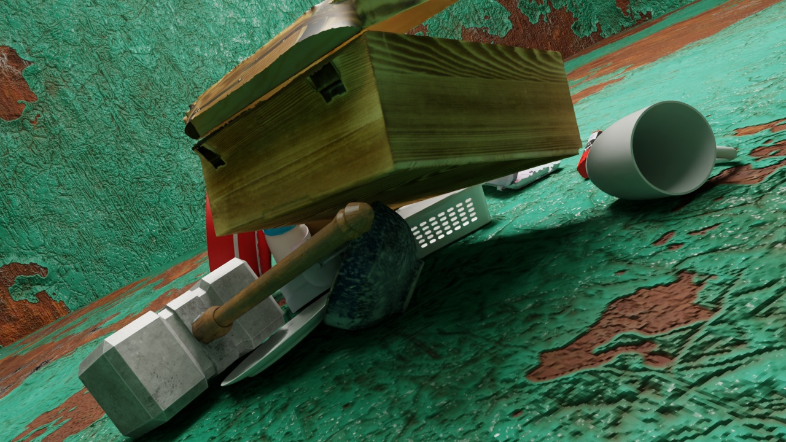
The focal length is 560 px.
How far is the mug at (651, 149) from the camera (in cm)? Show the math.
Edges: (585, 156), (735, 155)
Real size ≈ 12.3 cm
Apparent size = √((735 - 585)² + (156 - 155)²) = 150 px
Depth = focal length × real size / apparent size = 560 × 12.3 / 150 = 45.9 cm
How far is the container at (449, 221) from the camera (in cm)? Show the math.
Edges: (411, 231), (484, 195)
Real size ≈ 9.3 cm
Apparent size = √((484 - 411)² + (231 - 195)²) = 81 px
Depth = focal length × real size / apparent size = 560 × 9.3 / 81 = 64.3 cm
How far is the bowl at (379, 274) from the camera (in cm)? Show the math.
Edges: (392, 209), (348, 330)
Real size ≈ 11.0 cm
Apparent size = √((392 - 348)² + (330 - 209)²) = 129 px
Depth = focal length × real size / apparent size = 560 × 11.0 / 129 = 47.8 cm
